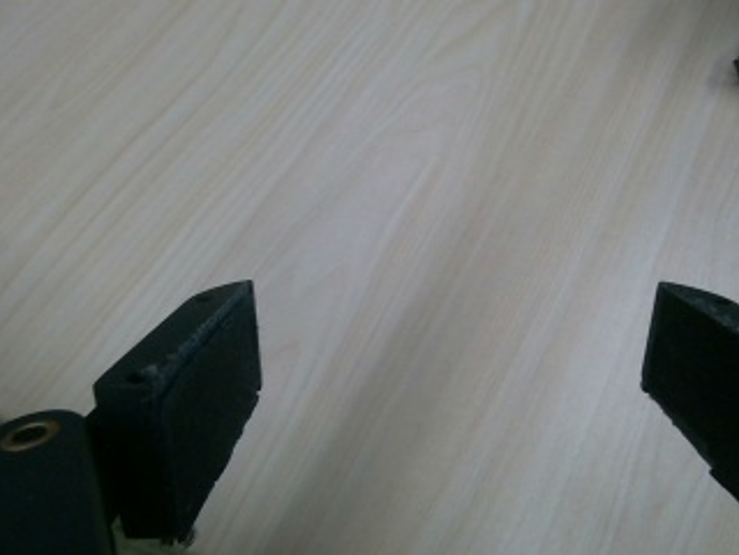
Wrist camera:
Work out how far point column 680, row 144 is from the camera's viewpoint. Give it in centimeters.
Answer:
25.8 cm
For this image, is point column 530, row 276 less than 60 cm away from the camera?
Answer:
Yes
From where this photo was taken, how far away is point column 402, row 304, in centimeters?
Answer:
23.4 cm
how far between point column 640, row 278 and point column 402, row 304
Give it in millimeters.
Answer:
116 mm
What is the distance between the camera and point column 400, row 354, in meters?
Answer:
0.226 m
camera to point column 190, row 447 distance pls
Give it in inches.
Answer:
2.8 in
